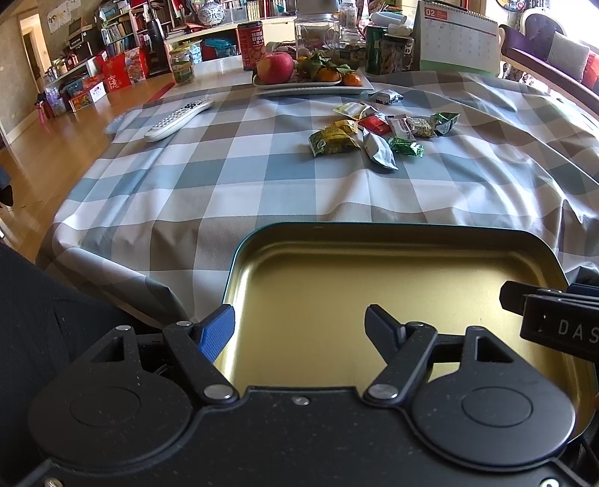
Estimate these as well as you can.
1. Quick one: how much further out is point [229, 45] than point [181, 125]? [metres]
1.482
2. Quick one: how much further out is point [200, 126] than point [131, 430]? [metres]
0.423
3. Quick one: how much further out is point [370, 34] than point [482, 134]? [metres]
0.120
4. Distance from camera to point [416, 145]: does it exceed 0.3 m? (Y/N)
Y.
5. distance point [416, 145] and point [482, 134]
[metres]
0.191
